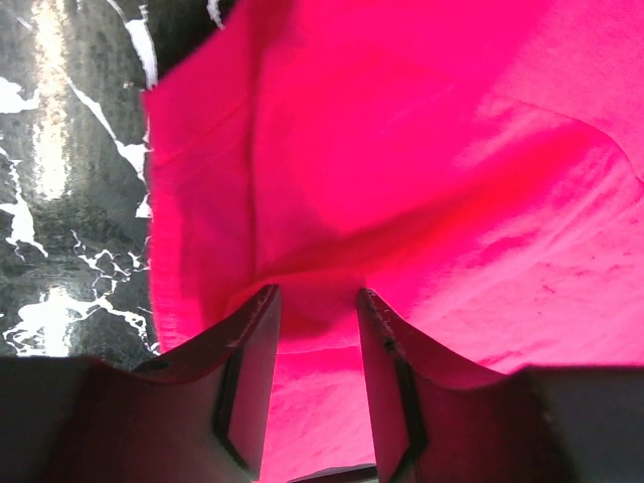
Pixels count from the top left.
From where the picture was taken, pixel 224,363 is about 7.5 centimetres away.
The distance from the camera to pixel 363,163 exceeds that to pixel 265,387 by 2.9 centimetres.
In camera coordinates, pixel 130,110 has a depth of 11.4 centimetres.
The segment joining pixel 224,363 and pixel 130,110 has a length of 8.2 centimetres.
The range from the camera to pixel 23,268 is 13.1 centimetres.
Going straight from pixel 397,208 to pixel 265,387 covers 8.4 centimetres.
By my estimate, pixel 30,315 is 14.2 centimetres from the camera.
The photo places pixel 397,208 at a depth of 15.5 centimetres.
